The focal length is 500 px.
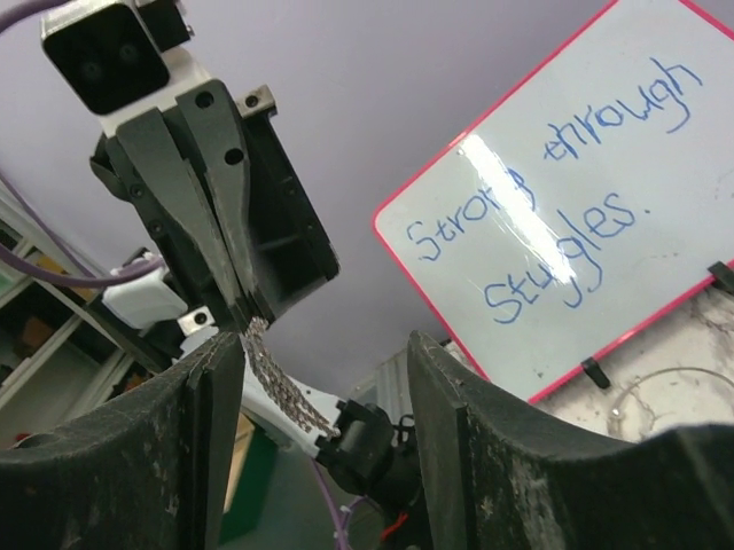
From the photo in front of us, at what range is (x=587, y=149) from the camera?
1.831ft

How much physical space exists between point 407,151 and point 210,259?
1.952 feet

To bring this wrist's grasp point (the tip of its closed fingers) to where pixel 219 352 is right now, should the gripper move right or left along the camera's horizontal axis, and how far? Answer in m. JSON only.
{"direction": "left", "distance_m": 0.023}

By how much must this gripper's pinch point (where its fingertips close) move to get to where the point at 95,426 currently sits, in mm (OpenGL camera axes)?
(-30, -4, 72)

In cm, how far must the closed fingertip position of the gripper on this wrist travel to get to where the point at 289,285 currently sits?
7.0

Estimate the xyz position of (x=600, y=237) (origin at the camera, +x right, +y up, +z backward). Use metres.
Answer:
(0.249, 0.040, -0.543)

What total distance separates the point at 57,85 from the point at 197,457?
737mm

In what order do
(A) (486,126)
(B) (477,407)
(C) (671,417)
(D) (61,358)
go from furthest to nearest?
(D) (61,358) → (A) (486,126) → (C) (671,417) → (B) (477,407)

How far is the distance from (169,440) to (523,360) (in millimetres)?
524

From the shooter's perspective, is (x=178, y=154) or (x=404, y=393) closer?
(x=178, y=154)

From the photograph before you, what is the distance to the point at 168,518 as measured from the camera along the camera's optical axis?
0.267ft

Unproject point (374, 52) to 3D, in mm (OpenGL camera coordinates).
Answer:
(9, 298, -665)

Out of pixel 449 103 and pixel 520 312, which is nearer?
pixel 520 312

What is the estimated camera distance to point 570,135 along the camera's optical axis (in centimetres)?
56.7

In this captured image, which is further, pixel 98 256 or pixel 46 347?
pixel 46 347

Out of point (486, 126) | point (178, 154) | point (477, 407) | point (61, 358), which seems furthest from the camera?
point (61, 358)

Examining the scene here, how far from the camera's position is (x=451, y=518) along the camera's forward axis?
8.5 cm

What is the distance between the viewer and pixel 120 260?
0.77 m

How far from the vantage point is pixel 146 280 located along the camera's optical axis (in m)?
0.43

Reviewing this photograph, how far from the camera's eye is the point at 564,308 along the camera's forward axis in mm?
549

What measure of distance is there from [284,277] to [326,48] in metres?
0.54

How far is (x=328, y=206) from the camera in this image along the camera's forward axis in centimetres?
76.1

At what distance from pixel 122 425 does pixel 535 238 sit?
0.55 m

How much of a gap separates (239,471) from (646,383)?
2.113ft

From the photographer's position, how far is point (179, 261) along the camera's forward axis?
0.23m

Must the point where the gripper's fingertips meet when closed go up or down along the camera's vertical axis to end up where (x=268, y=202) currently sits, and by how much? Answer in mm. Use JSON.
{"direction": "up", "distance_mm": 52}

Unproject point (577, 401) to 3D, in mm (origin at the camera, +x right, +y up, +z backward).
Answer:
(225, -136, -542)
